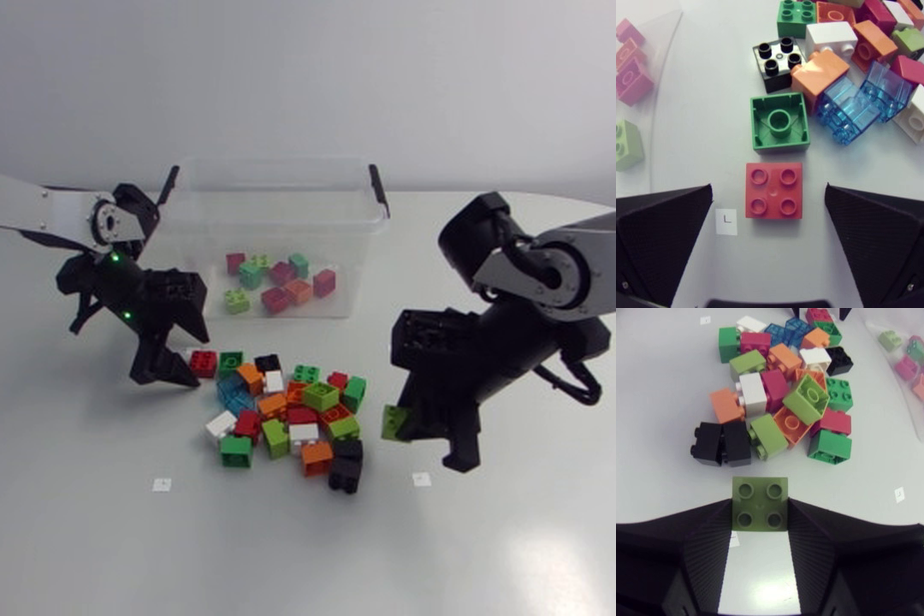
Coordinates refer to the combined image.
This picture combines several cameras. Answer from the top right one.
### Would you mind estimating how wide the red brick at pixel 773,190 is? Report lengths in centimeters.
3.1 centimeters

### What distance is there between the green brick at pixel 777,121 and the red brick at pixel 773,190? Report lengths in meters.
0.041 meters

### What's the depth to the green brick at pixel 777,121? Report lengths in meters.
0.117 meters

